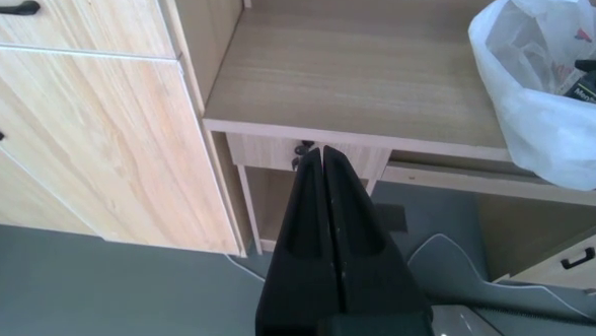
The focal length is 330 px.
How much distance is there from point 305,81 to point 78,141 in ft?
1.480

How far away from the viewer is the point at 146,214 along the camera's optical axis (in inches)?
34.96

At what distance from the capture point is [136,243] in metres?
1.065

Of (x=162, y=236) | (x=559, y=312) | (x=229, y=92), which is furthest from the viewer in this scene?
(x=559, y=312)

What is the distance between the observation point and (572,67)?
0.617 m

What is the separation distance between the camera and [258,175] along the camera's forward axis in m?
0.898

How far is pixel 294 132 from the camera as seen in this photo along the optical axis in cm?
55.2

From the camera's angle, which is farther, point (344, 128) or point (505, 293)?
point (505, 293)

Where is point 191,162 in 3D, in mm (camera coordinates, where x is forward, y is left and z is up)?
(667, 211, 10)

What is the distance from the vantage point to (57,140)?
2.135 feet

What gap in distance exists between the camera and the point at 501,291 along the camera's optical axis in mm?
1116

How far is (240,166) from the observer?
0.712 metres

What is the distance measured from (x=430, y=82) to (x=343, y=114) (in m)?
0.184

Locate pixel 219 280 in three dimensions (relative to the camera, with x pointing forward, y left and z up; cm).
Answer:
(111.6, 26.0, -37.4)

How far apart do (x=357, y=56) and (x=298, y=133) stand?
21.8cm

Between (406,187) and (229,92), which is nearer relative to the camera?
(229,92)

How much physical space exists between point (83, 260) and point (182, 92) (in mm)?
945

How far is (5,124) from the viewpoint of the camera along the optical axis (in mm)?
625

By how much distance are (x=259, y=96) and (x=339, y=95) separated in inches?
5.34

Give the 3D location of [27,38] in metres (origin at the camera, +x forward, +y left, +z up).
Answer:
(0.459, 0.371, 0.178)

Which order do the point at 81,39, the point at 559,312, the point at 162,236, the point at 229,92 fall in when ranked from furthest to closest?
the point at 559,312
the point at 162,236
the point at 229,92
the point at 81,39

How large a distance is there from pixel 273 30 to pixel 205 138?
0.881ft

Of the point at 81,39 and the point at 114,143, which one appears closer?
the point at 81,39
